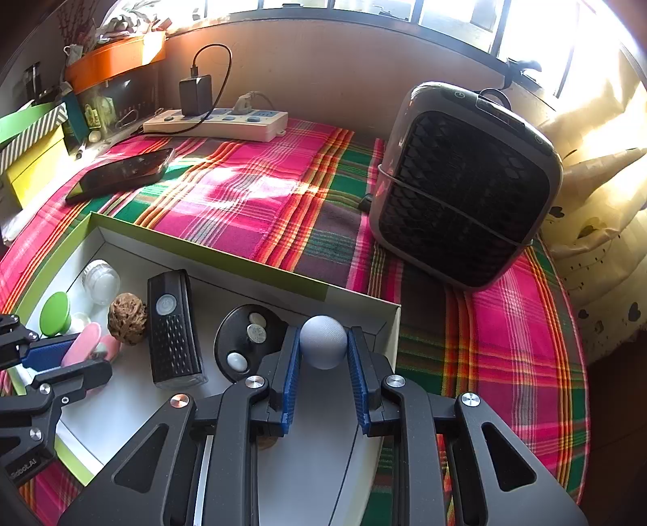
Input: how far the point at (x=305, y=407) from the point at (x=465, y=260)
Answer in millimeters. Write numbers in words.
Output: One hundred thirty-five millimetres.
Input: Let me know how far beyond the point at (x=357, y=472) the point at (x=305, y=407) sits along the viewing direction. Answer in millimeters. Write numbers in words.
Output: Thirty-one millimetres.
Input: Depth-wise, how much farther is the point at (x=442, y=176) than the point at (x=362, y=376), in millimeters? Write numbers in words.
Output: Forty-four millimetres.
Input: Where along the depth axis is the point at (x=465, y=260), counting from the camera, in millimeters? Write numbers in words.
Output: One hundred forty-nine millimetres.
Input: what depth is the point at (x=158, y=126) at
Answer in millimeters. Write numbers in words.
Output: Two hundred ninety-four millimetres.
